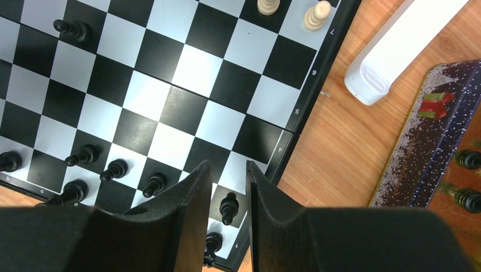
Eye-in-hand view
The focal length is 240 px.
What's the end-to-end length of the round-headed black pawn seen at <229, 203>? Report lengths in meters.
Approx. 0.03 meters
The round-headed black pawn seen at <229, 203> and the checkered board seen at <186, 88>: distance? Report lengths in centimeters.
Approx. 10 centimeters
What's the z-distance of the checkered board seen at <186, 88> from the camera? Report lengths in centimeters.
Approx. 19 centimeters
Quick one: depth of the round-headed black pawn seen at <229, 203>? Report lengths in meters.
Approx. 0.20 meters
